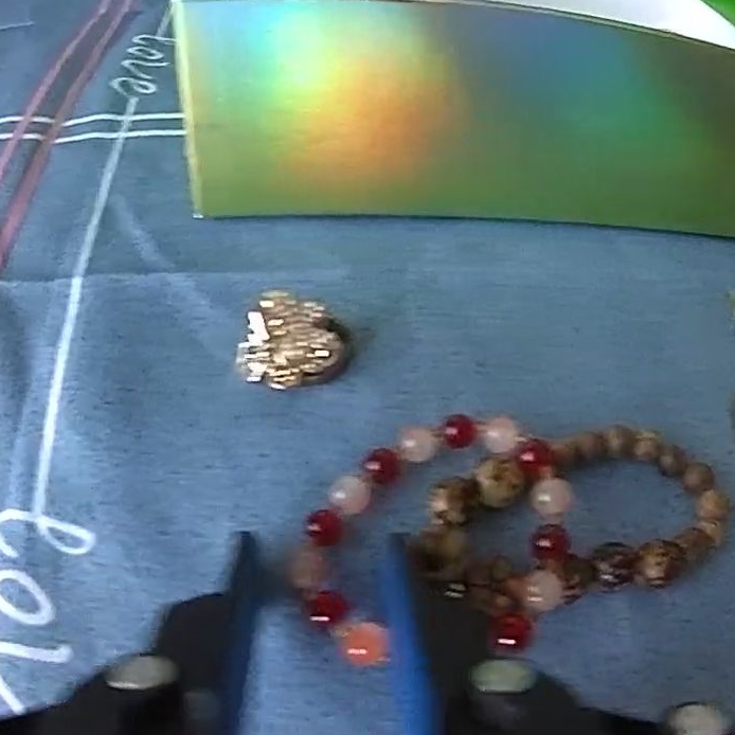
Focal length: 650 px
The open green holographic box appears at a camera distance of 16.8 centimeters.
The gold brooch is approximately 2.6 centimeters in width.
The gold brooch sits 14.9 centimeters from the camera.
